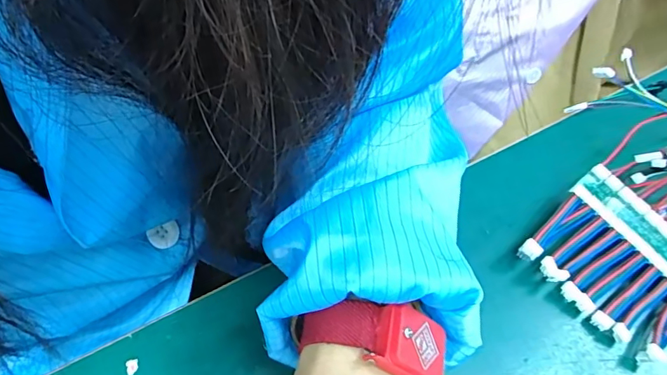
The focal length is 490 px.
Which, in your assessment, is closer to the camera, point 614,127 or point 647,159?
point 647,159

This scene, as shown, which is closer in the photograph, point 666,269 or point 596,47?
point 666,269

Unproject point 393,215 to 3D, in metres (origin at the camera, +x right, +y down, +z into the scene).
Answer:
(0.024, 0.012, 0.211)

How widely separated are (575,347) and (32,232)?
28.4 cm

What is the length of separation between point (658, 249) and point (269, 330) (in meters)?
0.24

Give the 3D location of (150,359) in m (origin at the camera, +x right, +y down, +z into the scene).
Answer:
(-0.100, 0.093, 0.250)

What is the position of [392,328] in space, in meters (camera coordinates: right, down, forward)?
(0.022, 0.058, 0.201)

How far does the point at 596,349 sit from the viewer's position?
293 mm

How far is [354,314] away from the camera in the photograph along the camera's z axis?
20.7cm

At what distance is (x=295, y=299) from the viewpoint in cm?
19.8

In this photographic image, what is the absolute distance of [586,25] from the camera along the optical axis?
2.336ft

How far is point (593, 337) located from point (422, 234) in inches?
6.09

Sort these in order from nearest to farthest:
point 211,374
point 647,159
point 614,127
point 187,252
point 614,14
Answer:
point 211,374 < point 187,252 < point 647,159 < point 614,127 < point 614,14

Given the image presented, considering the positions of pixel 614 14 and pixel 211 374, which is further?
pixel 614 14

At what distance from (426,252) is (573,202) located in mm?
158

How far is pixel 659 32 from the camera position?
77.5 centimetres

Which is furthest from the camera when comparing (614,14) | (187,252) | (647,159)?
(614,14)

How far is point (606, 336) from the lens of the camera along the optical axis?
0.30m

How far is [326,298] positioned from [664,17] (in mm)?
788

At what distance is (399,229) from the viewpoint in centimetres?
20.7

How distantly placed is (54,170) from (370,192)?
0.414ft

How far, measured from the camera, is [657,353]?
0.28 metres

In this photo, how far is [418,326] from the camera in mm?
205
